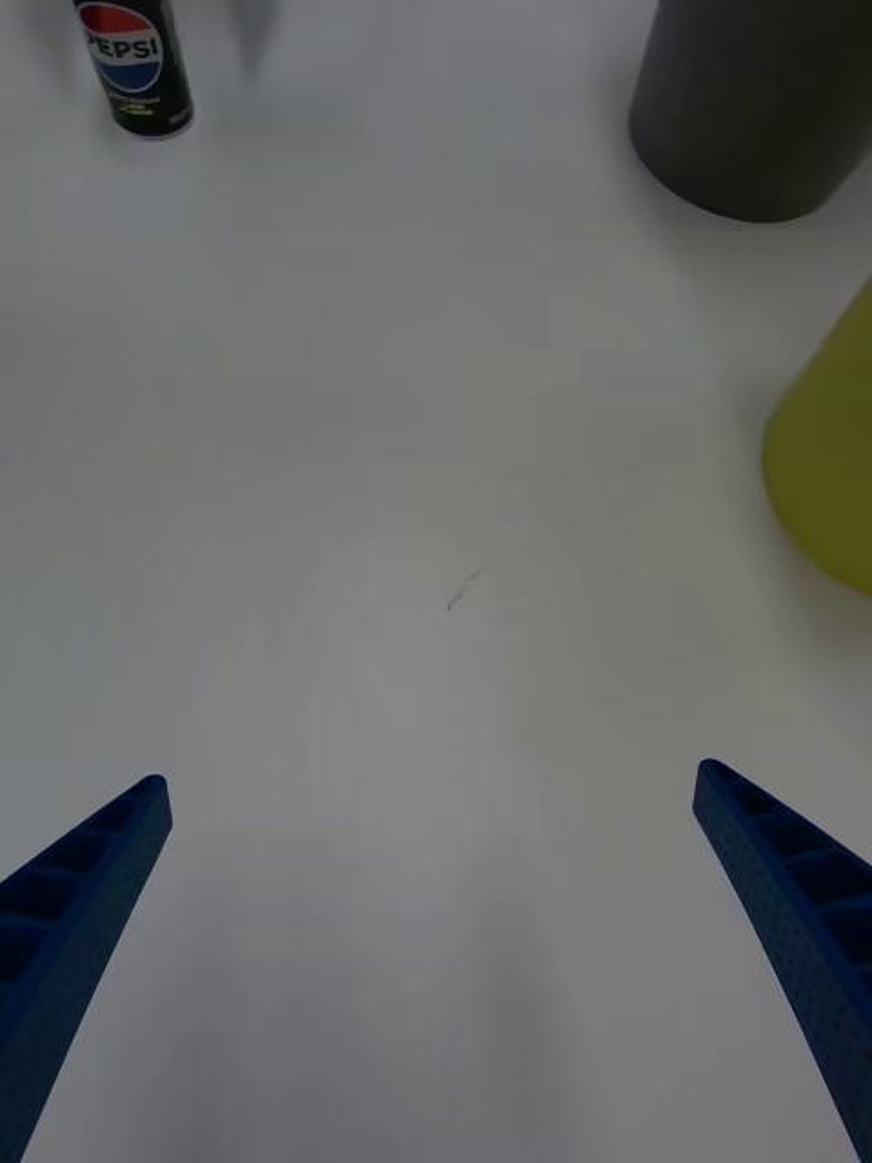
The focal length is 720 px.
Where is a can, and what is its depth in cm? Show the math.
Location: (137, 64)
Endpoints: (97, 74), (180, 54)
Size in pixels = sqrt((180 - 97)**2 + (74 - 54)**2) = 85 px
Physical size ~ 4.9 cm
Depth = focal length * physical size / size in pixels = 720 * 4.9 / 85 = 41.5 cm
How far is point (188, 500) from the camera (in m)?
0.360
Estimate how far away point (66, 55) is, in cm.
45.8
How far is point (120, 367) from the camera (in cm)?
38.4
